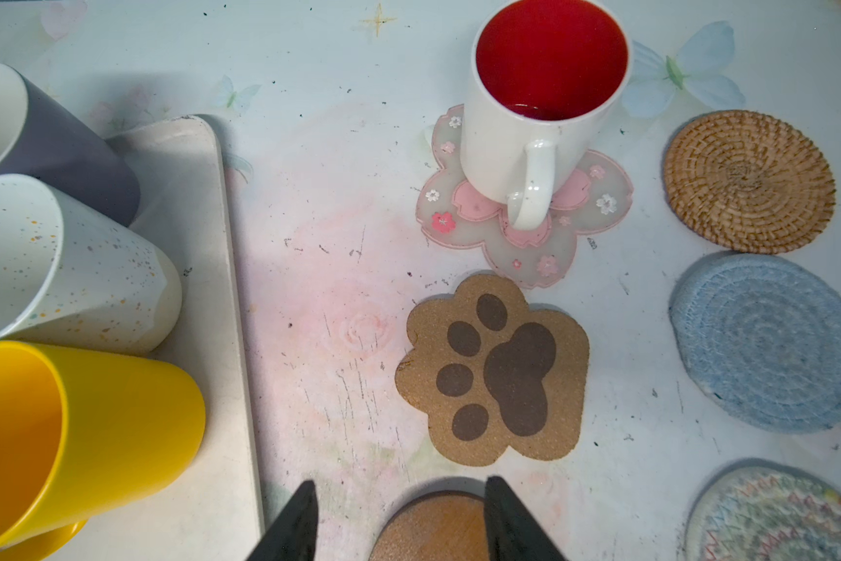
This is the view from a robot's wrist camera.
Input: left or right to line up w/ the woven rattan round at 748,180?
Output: Right, as far as I can tell.
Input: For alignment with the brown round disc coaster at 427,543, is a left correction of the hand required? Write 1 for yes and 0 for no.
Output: 0
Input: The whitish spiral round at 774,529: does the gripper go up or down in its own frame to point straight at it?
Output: In the gripper's own frame, pointing straight at the whitish spiral round at 774,529 requires the gripper to move down.
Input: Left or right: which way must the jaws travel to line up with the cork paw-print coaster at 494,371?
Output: Confirmed: right.
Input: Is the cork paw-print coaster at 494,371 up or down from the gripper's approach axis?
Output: In the end effector's frame, the vertical direction toward the cork paw-print coaster at 494,371 is down.
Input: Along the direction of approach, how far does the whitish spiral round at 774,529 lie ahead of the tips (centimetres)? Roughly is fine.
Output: Around 5 cm forward.
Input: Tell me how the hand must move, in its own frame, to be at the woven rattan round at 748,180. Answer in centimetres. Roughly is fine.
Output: In the end effector's own frame, reaching the woven rattan round at 748,180 takes a move of 25 cm to the right, 6 cm up and 19 cm forward.
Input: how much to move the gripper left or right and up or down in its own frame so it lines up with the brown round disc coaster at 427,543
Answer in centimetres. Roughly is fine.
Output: The in-plane displacement from the gripper axis to the brown round disc coaster at 427,543 amounts to 2 cm to the right and 12 cm down.
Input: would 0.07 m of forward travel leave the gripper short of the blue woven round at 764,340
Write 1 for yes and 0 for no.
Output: 1
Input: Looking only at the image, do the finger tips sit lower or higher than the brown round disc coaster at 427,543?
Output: In the image, the finger tips appear higher than the brown round disc coaster at 427,543.
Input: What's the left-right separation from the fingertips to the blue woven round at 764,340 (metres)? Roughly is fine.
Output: Roughly 0.24 m to the right for the blue woven round at 764,340.
